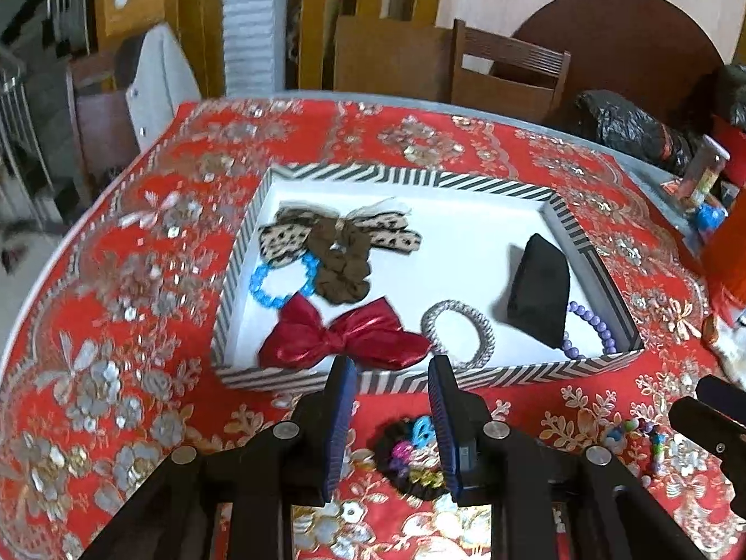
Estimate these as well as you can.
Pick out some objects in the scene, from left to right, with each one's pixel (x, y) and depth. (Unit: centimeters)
leopard print bow: [282, 242]; 27.9 cm
blue beaded bracelet: [311, 263]; 27.6 cm
brown scrunchie: [341, 249]; 27.6 cm
red satin bow: [373, 334]; 22.1 cm
wooden chair: [381, 56]; 88.1 cm
black beaded hair tie: [405, 450]; 17.9 cm
wooden chair: [472, 89]; 87.2 cm
silver bracelet: [482, 325]; 26.0 cm
black pouch: [538, 301]; 25.8 cm
white striped tray: [584, 261]; 31.5 cm
purple beaded bracelet: [600, 327]; 27.3 cm
colorful beaded bracelet: [614, 438]; 20.3 cm

